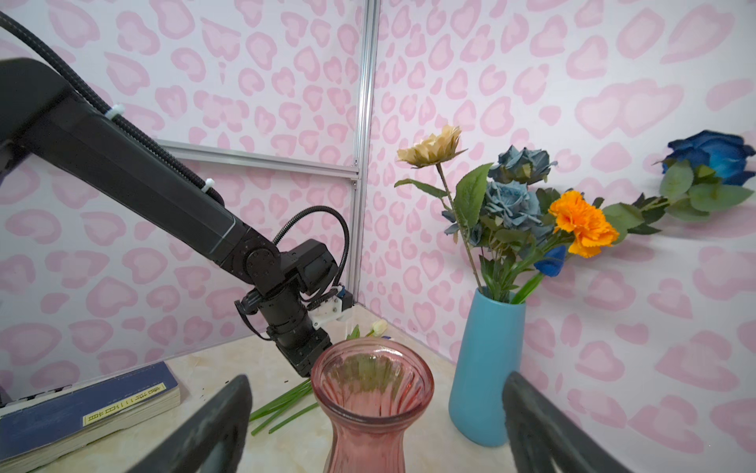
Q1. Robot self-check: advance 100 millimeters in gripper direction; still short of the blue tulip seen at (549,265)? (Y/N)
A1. Y

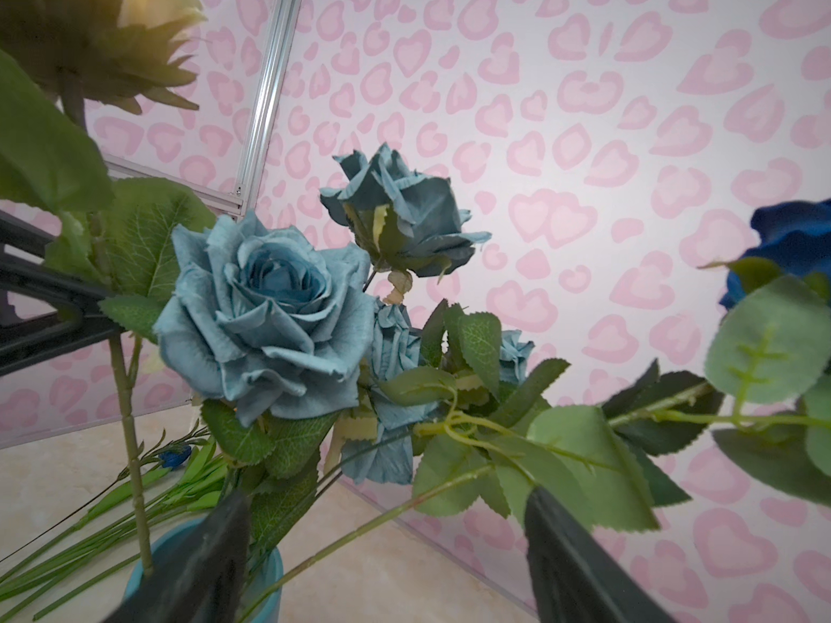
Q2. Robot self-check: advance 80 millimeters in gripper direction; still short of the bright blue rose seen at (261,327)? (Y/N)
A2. N

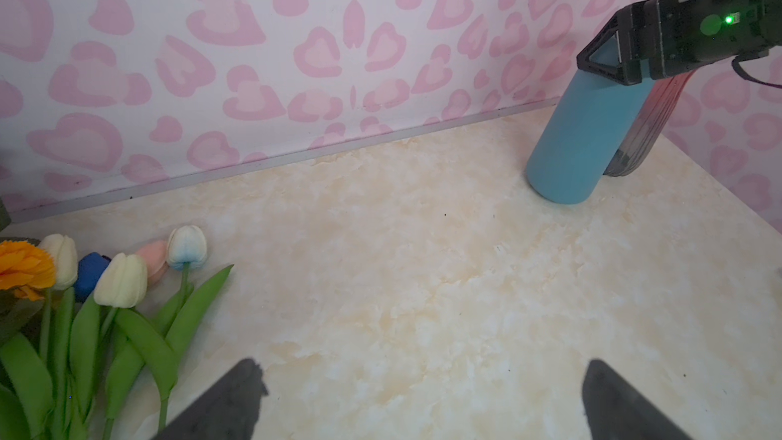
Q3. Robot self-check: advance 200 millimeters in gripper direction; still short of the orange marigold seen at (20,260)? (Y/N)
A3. N

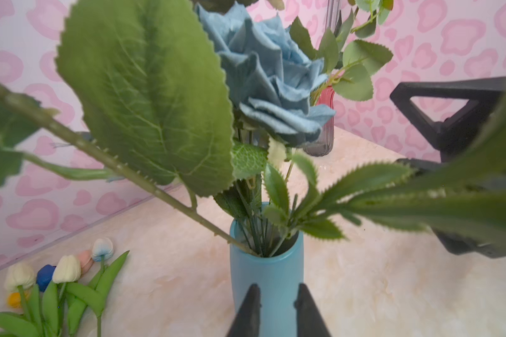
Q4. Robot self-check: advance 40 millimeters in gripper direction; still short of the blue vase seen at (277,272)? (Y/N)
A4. Y

